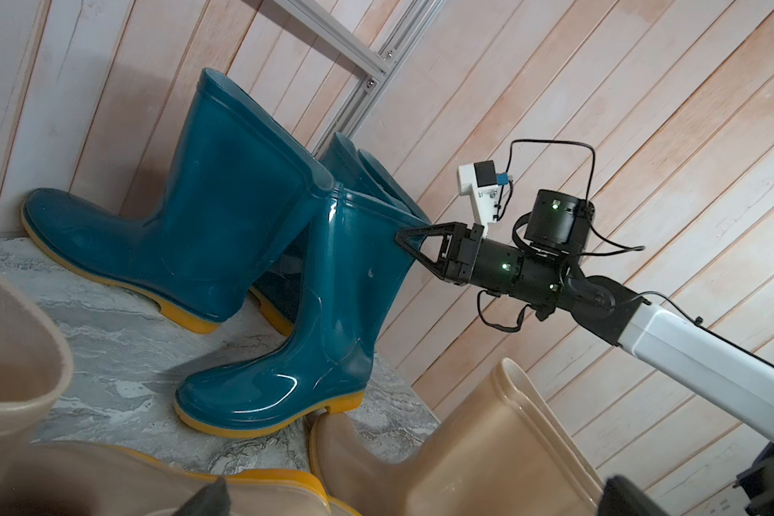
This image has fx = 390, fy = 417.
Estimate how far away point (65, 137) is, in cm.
42.6
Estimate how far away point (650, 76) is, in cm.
63.1
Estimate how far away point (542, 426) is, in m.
0.369
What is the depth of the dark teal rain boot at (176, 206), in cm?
43.5
